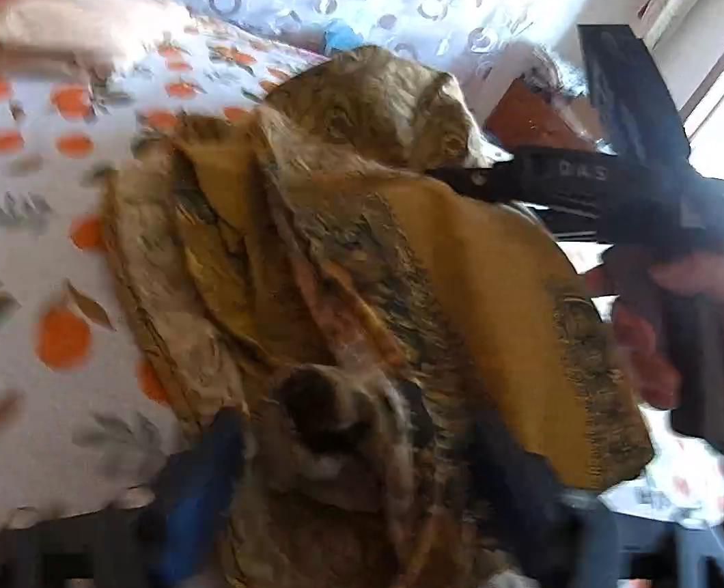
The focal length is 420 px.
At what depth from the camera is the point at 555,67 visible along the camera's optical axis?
66.64 inches

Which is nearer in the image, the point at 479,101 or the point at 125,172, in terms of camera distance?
the point at 125,172

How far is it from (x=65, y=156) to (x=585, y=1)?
98.62 inches

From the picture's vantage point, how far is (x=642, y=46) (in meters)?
0.157

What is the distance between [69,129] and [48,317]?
118 mm

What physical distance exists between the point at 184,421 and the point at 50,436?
0.140 feet

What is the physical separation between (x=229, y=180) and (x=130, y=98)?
11.7 cm

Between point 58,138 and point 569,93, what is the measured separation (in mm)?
2115

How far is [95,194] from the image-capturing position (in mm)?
150

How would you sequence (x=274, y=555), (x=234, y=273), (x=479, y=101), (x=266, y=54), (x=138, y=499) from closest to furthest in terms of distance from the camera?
(x=138, y=499)
(x=274, y=555)
(x=234, y=273)
(x=266, y=54)
(x=479, y=101)

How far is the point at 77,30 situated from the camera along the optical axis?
182 millimetres

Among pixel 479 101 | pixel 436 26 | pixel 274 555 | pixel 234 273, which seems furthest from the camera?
pixel 479 101

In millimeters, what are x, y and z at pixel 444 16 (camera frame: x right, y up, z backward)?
(404, 1350, -1691)

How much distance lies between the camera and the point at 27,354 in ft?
0.322

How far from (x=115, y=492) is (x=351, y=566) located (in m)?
0.068

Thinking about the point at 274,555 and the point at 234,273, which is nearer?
the point at 274,555

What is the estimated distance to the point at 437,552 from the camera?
0.089m

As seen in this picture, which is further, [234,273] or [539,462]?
[234,273]

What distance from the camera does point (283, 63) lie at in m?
0.343

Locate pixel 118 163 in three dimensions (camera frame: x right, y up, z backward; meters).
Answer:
(-0.114, 0.063, -0.168)

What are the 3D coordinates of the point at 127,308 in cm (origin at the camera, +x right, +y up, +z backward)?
(-8.0, -0.4, -12.7)

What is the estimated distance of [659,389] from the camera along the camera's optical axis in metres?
0.162

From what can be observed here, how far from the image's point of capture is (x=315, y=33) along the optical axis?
5.603 ft
